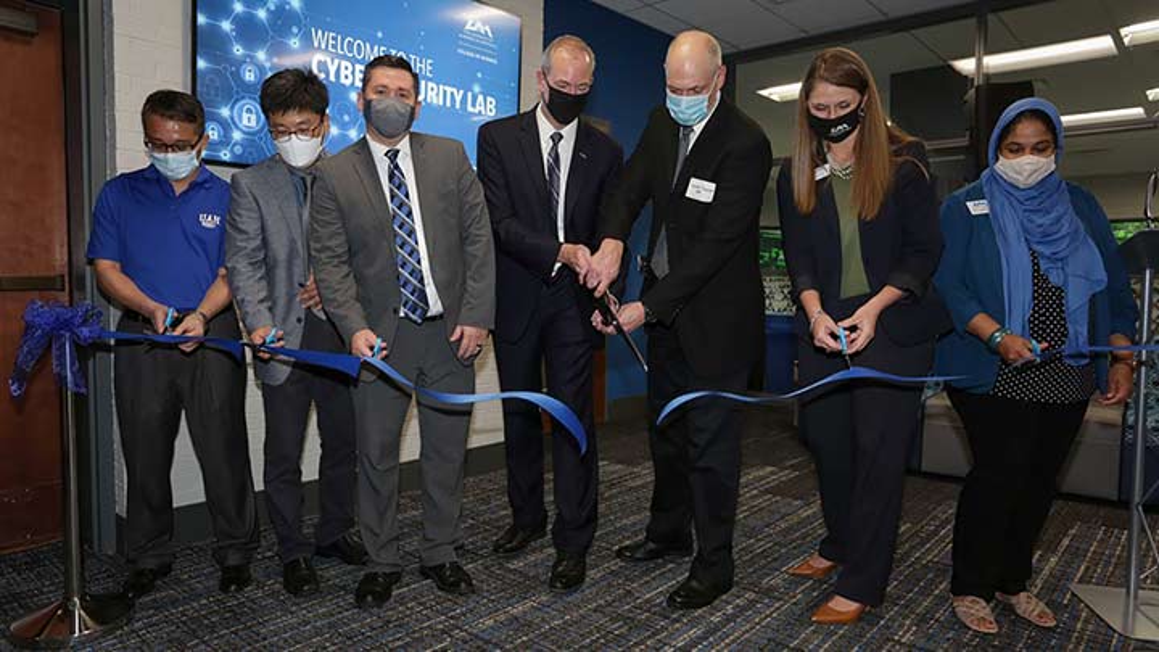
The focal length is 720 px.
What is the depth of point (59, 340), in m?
2.045
